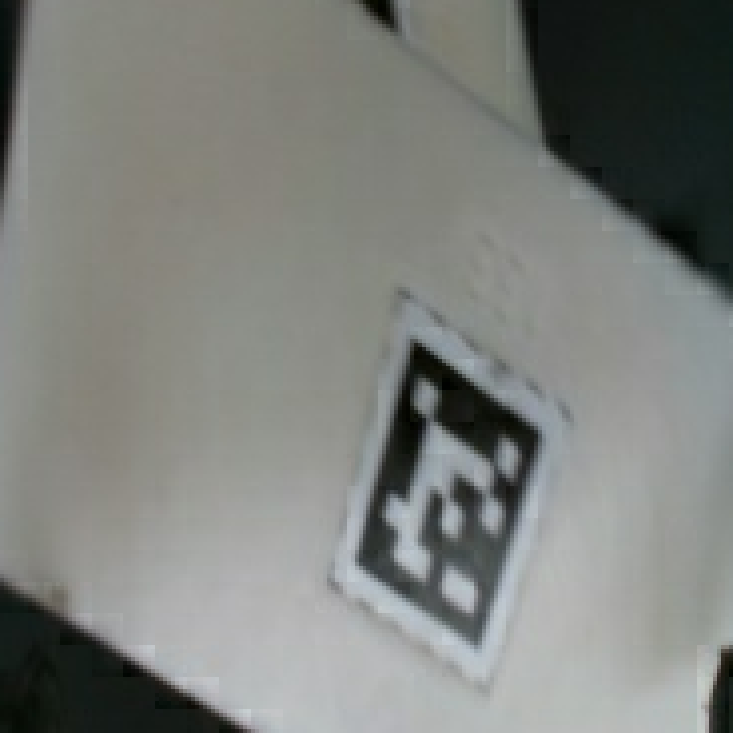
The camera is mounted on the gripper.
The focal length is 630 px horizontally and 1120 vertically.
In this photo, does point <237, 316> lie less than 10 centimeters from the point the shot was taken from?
Yep.
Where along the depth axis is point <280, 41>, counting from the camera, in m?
Roughly 0.077 meters from the viewpoint.
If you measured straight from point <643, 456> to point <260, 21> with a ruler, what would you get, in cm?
Around 5.9 centimeters, point to point.
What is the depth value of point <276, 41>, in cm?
7.7 centimeters from the camera.
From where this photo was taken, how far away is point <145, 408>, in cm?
8.4 centimeters from the camera.
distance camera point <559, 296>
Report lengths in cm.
Around 8.2 centimeters.
